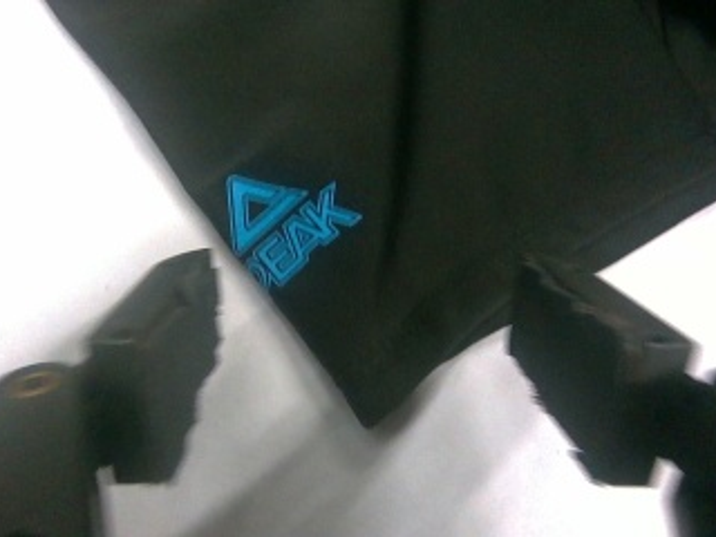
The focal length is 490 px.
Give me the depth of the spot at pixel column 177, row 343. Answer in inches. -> 3in.
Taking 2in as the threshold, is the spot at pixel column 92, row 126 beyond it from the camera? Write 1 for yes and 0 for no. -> 1
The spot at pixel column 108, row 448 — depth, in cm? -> 6cm.
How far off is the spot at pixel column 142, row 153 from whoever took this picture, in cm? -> 13cm.
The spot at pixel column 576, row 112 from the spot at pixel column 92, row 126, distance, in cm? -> 15cm.
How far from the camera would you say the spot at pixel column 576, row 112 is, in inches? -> 7in.
